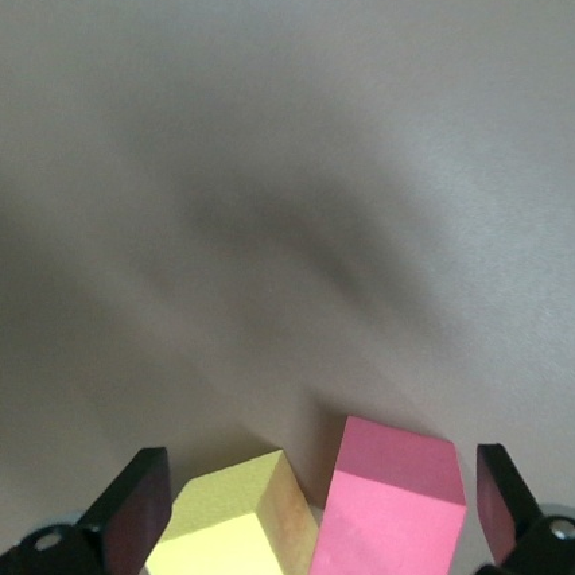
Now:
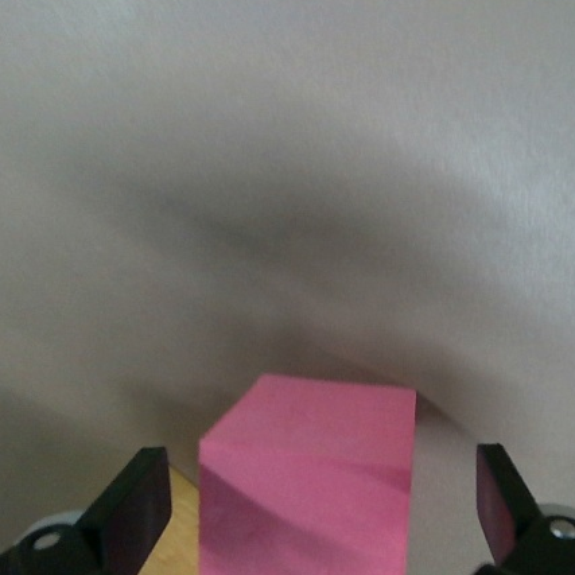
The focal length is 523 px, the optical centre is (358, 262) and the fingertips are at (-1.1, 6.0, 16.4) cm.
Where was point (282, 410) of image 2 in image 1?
[373, 451]
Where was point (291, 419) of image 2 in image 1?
[381, 460]
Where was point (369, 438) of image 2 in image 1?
[434, 479]
